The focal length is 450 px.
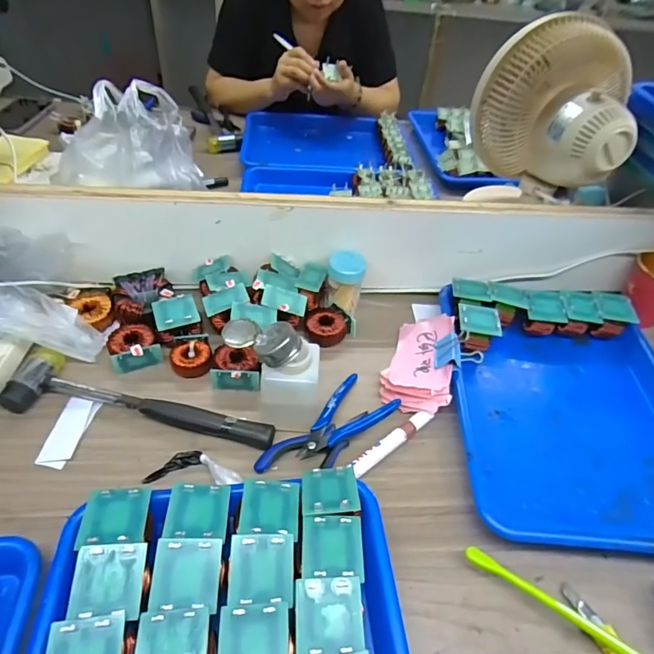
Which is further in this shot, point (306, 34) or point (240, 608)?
point (306, 34)

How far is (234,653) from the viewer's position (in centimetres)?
28.8

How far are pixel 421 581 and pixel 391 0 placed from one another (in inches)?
78.89

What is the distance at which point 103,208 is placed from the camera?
498 mm

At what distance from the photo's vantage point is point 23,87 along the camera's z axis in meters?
0.95

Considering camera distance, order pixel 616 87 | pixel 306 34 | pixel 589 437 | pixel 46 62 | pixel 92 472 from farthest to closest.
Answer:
pixel 46 62
pixel 306 34
pixel 616 87
pixel 589 437
pixel 92 472

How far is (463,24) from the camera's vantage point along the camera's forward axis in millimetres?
1904

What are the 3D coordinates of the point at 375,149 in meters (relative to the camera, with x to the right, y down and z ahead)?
(0.108, -0.393, 1.003)

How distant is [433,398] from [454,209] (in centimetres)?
24.2

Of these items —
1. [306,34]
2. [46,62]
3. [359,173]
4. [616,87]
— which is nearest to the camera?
[616,87]

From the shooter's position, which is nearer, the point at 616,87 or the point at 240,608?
the point at 240,608

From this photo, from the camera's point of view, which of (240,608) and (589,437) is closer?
(240,608)

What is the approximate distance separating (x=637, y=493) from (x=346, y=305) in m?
0.36

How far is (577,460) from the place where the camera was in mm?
464

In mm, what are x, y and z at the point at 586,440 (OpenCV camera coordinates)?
(276, 121, 482)

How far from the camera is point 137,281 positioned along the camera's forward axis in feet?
1.79

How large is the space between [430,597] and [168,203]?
18.31 inches

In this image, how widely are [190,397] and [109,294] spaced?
0.17m

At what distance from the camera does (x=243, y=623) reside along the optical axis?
0.985 ft

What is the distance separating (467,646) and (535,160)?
0.58 meters

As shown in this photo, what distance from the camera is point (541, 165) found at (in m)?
0.62

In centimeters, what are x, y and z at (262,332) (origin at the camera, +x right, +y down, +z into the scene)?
(-5.9, 0.5, 41.6)

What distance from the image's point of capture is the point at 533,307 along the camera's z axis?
1.839ft
